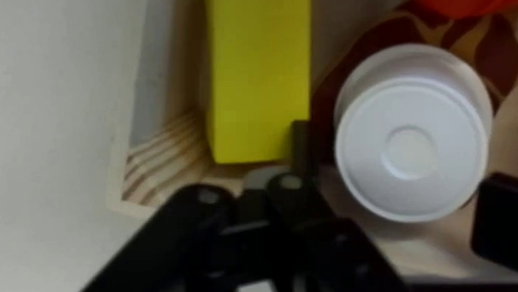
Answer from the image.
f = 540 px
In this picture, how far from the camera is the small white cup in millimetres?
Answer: ~131 mm
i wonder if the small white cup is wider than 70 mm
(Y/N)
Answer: N
